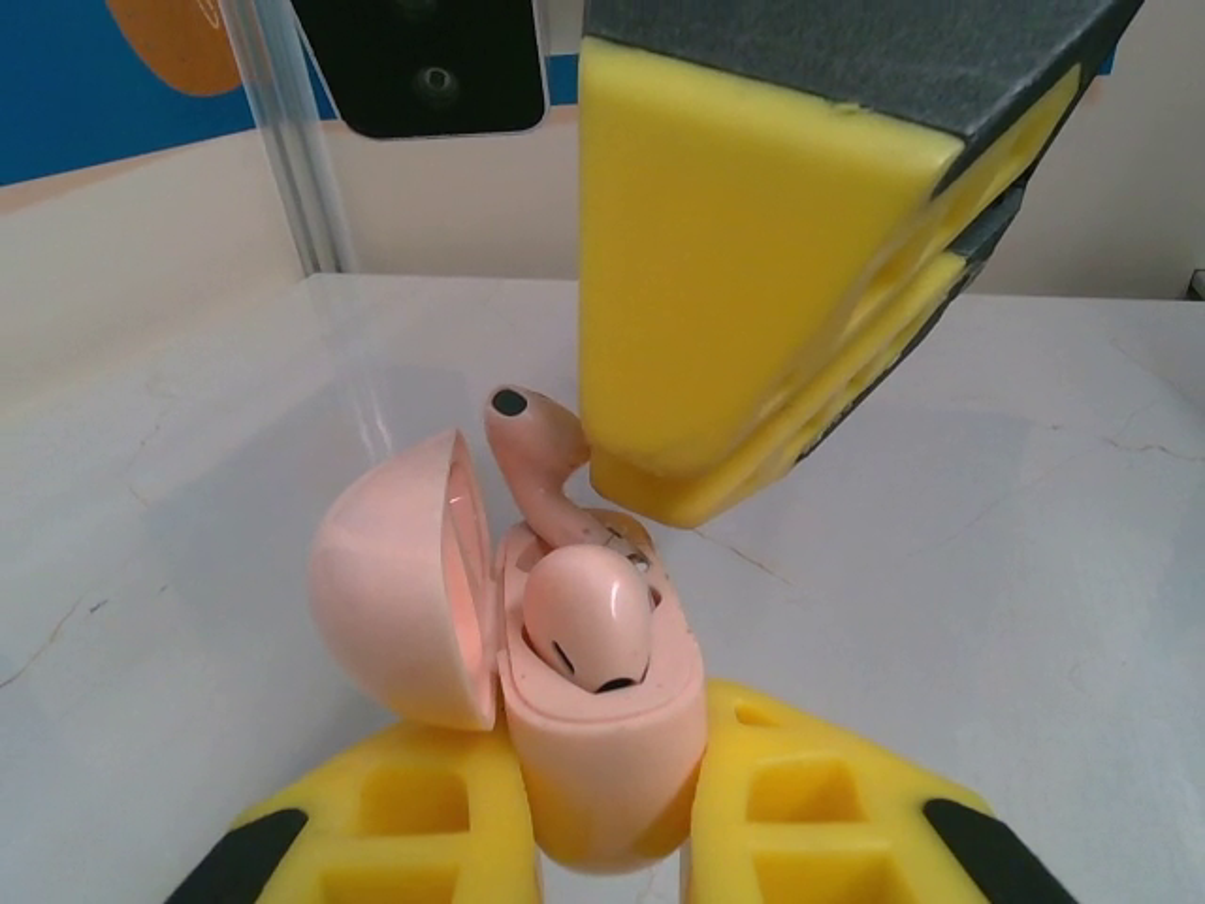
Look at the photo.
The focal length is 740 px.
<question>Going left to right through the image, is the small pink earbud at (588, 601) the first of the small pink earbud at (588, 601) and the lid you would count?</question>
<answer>no</answer>
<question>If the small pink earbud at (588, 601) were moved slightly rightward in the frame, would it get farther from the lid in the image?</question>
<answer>yes</answer>
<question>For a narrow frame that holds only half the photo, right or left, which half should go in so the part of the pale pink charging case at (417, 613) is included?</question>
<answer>left</answer>
